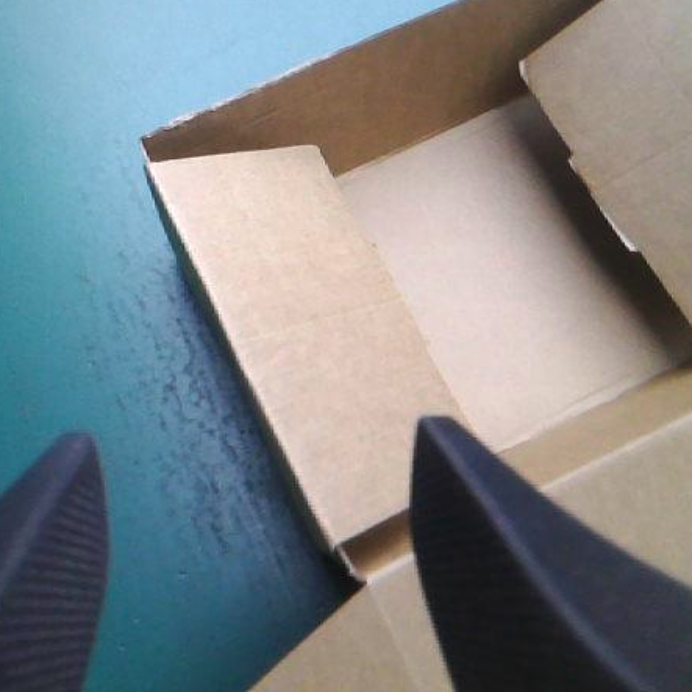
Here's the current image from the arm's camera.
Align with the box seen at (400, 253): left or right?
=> Right
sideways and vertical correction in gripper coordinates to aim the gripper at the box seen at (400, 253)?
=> 3.4 in to the right / 2.7 in down
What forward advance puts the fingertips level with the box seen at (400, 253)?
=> Around 12.0 in
